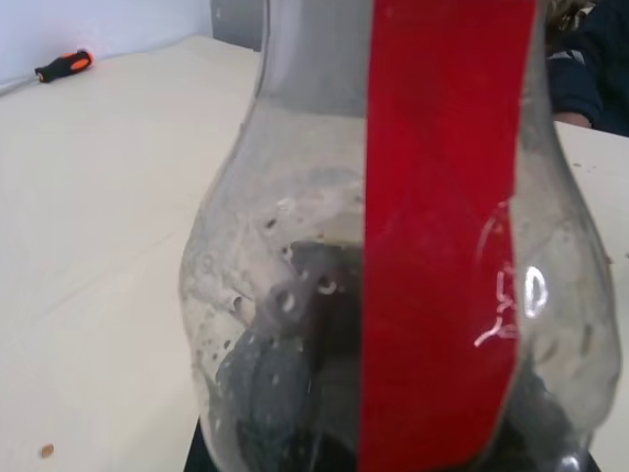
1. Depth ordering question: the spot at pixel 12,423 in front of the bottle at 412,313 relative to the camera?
nope
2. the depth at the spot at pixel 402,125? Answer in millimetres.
Roughly 73 mm from the viewpoint.
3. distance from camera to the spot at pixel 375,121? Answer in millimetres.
Its depth is about 74 mm.
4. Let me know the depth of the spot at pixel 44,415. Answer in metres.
Approximately 0.211 m.
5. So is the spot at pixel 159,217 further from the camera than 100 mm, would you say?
yep
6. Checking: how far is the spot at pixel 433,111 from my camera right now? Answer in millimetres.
The camera is 72 mm from the spot at pixel 433,111.
